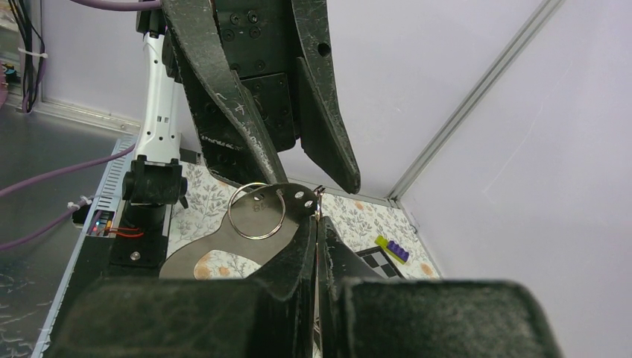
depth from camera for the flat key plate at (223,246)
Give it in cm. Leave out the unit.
14.2
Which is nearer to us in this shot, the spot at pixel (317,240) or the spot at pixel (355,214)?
spot at pixel (317,240)
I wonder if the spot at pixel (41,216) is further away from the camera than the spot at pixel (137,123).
No
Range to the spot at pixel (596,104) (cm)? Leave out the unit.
66.4
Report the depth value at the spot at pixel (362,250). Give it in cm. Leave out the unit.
81.2
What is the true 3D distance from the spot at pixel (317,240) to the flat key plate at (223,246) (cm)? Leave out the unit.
5.2
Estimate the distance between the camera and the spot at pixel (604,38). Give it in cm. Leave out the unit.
67.5
